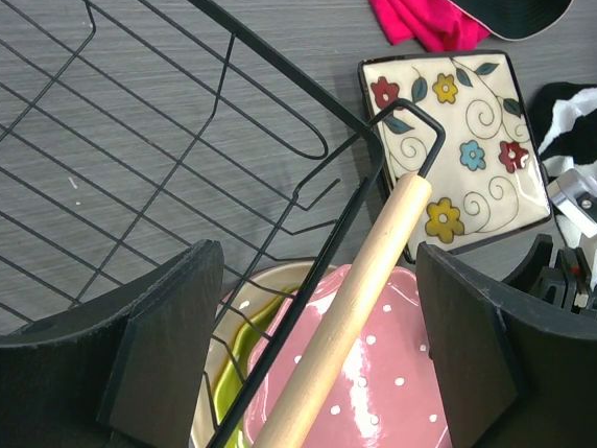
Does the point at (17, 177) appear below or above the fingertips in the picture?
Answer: above
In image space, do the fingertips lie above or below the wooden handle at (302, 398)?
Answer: above
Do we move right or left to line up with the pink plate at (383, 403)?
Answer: right
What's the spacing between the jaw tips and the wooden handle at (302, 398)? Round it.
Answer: 7 cm
